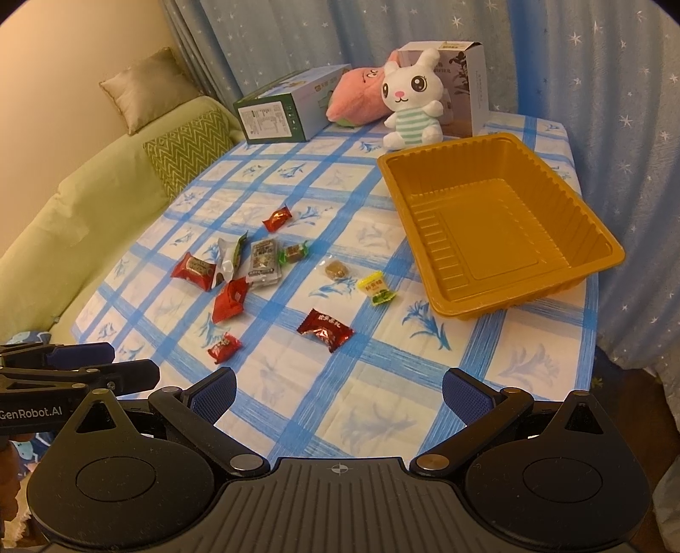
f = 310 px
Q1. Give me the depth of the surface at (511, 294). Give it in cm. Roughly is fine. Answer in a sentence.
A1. The distance from the camera to the surface at (511, 294) comes out to 24 centimeters.

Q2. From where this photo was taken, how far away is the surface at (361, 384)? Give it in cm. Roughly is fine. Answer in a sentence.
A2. The distance between the lens and the surface at (361, 384) is 29 centimeters.

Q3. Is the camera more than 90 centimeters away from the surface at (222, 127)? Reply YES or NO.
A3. YES.

